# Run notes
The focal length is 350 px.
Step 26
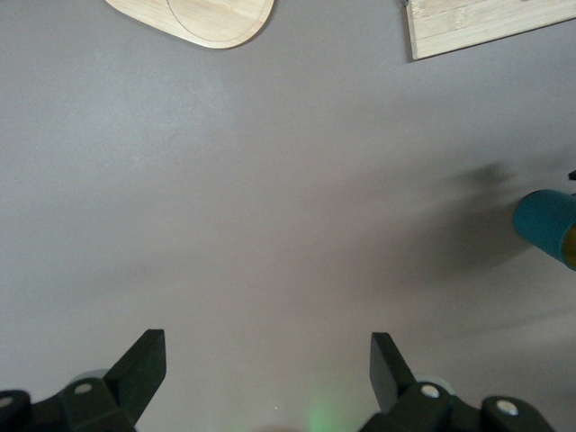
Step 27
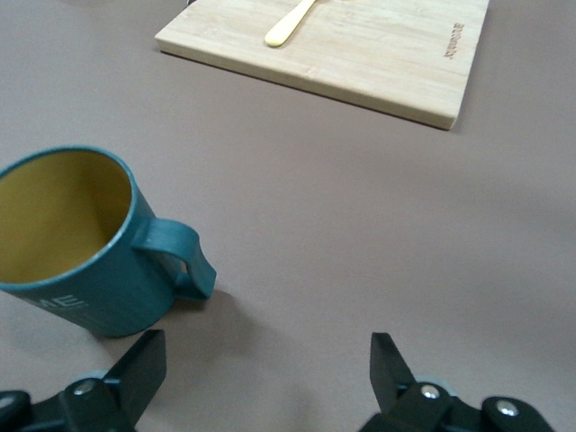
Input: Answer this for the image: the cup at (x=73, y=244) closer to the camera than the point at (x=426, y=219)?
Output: yes
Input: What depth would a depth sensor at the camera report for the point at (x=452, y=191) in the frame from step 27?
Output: 11.3 inches
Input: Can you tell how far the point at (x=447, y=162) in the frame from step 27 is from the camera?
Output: 12.0 inches
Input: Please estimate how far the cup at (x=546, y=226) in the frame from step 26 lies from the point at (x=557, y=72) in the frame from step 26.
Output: 7.5 inches
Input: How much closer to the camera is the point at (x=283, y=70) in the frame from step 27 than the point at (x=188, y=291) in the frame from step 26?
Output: 7.0 inches
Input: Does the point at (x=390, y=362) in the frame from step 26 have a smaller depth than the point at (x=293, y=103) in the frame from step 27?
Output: yes
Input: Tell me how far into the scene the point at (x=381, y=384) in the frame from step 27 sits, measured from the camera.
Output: 5.2 inches
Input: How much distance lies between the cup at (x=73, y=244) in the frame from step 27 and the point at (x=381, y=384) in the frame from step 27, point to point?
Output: 8.2 inches
